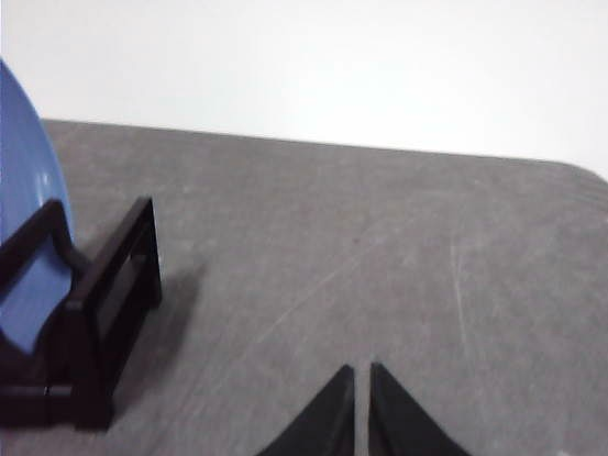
side shift to align with the blue plate at (x=30, y=170) (cm) = left: 21.3
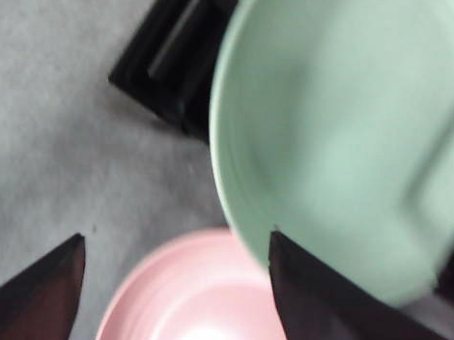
side shift to align with the green plate at (x=344, y=100) (cm) = right: 9.1
